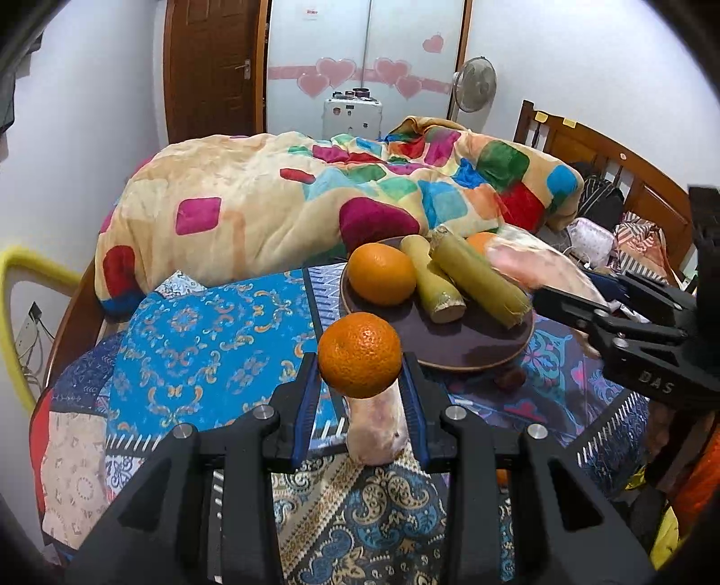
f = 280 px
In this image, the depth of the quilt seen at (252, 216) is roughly forty-four centimetres.
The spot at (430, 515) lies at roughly twelve centimetres from the camera.
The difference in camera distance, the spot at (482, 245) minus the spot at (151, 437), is twelve centimetres.
